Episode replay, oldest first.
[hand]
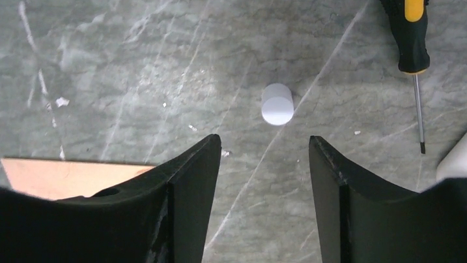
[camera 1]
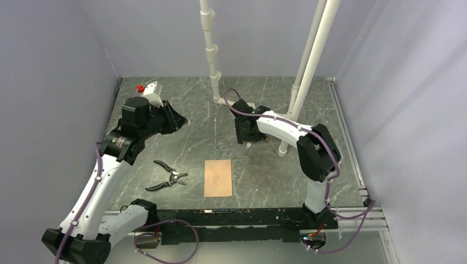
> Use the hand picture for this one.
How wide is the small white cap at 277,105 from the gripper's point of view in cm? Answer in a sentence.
The small white cap at 277,105 is roughly 1.9 centimeters across.
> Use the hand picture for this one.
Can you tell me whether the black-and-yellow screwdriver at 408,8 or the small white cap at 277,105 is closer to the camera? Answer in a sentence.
Between the black-and-yellow screwdriver at 408,8 and the small white cap at 277,105, the one that comes first in depth is the black-and-yellow screwdriver.
